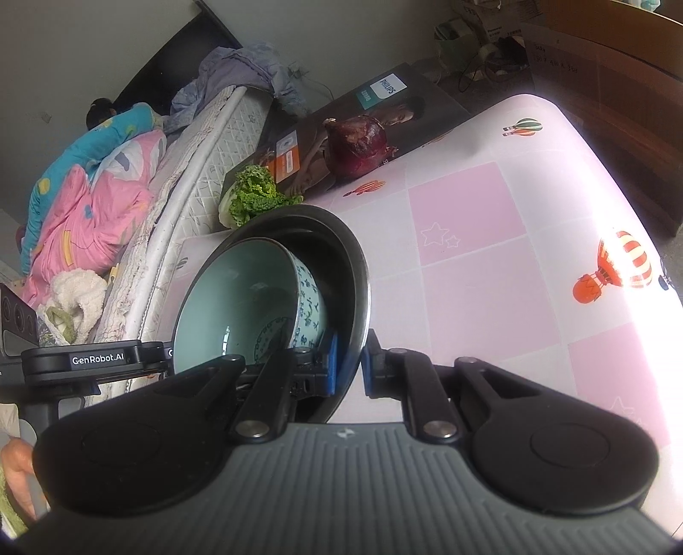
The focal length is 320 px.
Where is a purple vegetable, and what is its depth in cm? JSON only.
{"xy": [357, 149], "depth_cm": 41.8}
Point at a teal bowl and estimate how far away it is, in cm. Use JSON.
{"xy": [257, 299], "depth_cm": 20.0}
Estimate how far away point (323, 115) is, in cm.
67.7
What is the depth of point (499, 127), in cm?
32.7
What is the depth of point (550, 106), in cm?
33.2
